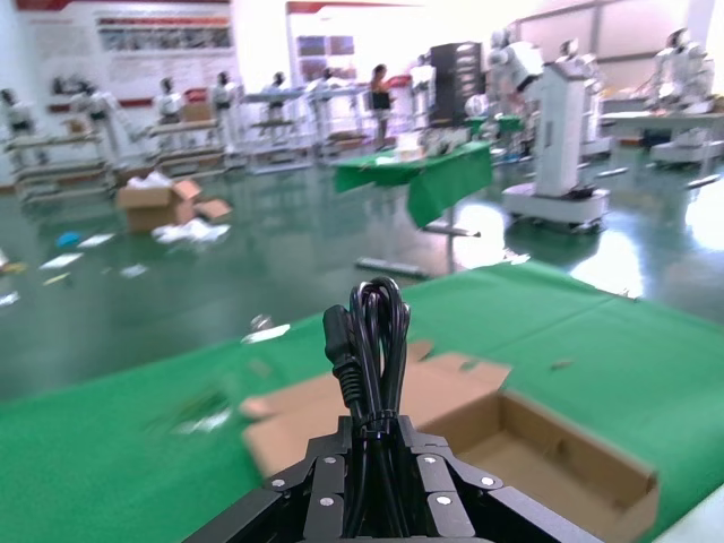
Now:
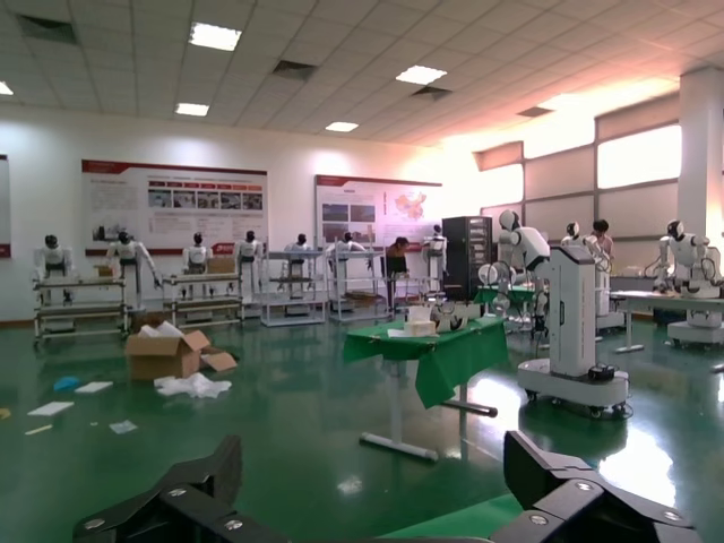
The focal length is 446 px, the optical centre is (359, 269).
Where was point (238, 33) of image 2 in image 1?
out of view
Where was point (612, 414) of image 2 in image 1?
[588, 229]
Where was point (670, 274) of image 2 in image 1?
[662, 93]
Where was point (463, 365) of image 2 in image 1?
[450, 189]
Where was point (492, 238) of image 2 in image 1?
[481, 66]
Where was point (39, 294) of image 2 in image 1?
[13, 156]
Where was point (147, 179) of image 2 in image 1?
[95, 16]
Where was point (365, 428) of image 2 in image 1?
[360, 254]
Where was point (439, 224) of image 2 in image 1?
[425, 53]
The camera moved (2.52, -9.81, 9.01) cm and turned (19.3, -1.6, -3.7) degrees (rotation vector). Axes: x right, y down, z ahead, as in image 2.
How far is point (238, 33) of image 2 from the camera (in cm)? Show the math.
In image 1: out of view, so can't triangulate
Estimated depth: about 503.7 cm
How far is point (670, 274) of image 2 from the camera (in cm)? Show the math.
In image 1: (662, 93)
Lens distortion: small
With the camera's turn undone = (662, 93) rotated by (-19.3, 1.6, 3.7) degrees = (666, 269)
Parallax in y = 269 - 274 = -5 px, too small to triangulate
Estimated depth: about 519.6 cm
